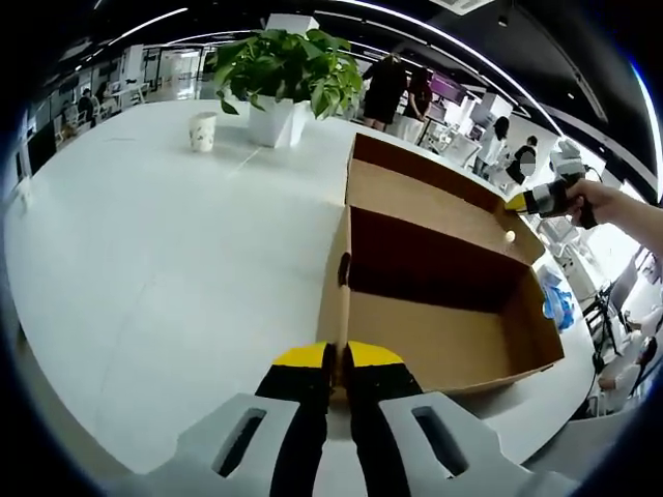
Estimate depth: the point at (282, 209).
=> around 31.4 centimeters
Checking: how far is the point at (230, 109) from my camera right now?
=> around 41.7 centimeters
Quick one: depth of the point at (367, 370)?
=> around 8.1 centimeters
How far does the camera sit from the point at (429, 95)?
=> around 216.6 centimeters
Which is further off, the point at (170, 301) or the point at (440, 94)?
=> the point at (440, 94)
